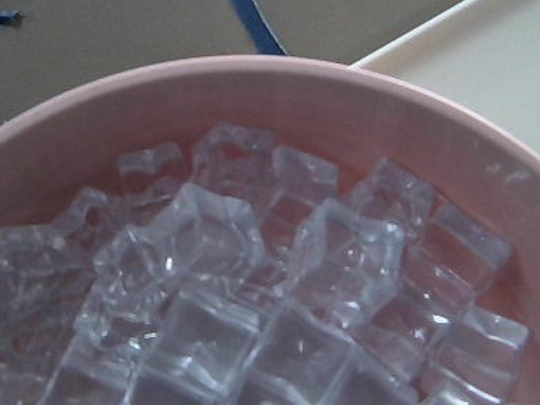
[request] How far is the surface at <448, 116> to the surface at <117, 118> in cm?
[reply] Approx. 8.8 centimeters.
[request] How long would a straight line from the surface at <452, 208> to the surface at <484, 257> be in cm?
[reply] Approx. 1.6 centimeters.
[request] Length of the straight line joining the surface at <484, 206> and the surface at <138, 382> in cm?
[reply] Approx. 10.7 centimeters.
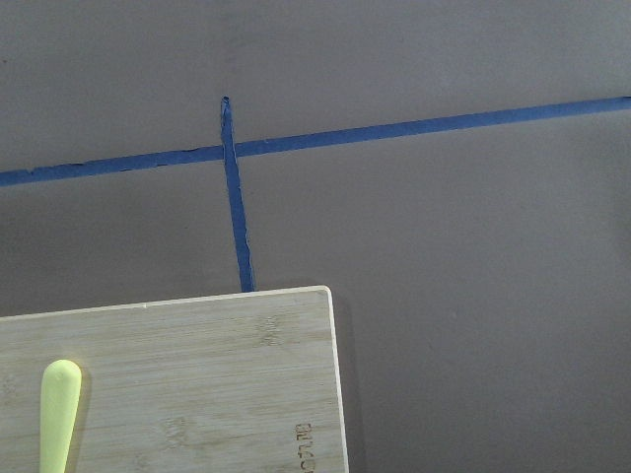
[request] How far is the surface at <404, 206> to the surface at <305, 388> in cm?
[reply] Approx. 14.1 centimeters.
[request] How long would a straight line from the surface at <582, 16> to the surface at <339, 249> be in cm?
[reply] Approx. 25.5 centimeters.
[request] Length of the straight line joining the surface at <311, 336> and the surface at <313, 90> in cm?
[reply] Approx. 17.1 centimeters.
